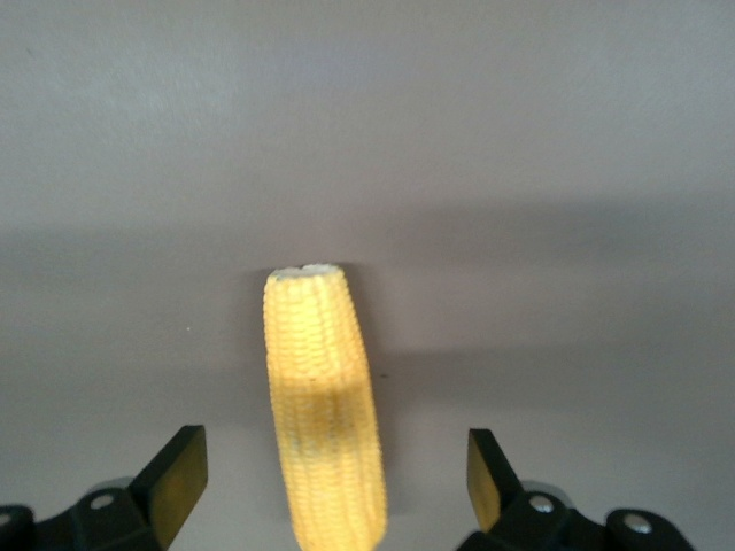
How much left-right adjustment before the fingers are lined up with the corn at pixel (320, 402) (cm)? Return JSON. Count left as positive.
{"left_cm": 1.1}
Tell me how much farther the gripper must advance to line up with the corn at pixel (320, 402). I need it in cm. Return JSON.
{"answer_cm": 3.2}
